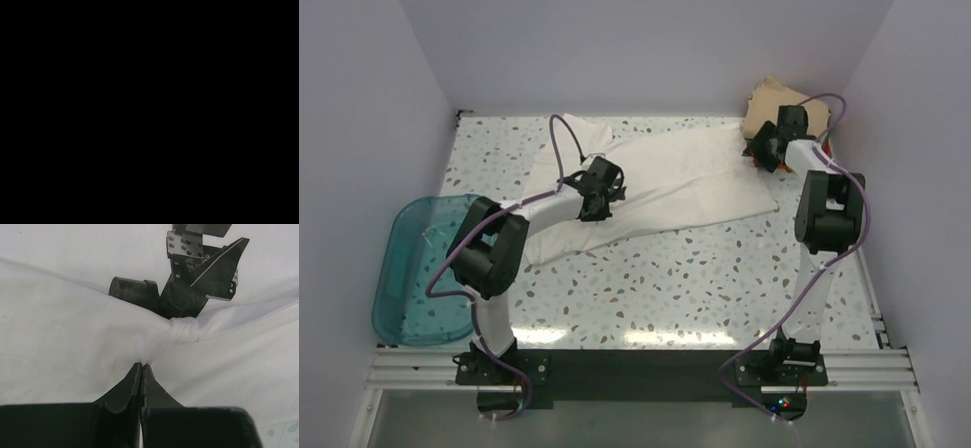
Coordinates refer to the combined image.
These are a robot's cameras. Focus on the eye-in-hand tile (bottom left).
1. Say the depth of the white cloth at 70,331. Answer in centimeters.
15.0 cm
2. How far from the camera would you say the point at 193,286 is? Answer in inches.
5.8 in
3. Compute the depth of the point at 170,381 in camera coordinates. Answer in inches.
6.5 in
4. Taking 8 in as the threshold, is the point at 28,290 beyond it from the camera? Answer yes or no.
no
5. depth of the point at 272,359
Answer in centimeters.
16.3 cm
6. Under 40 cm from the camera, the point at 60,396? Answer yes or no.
yes
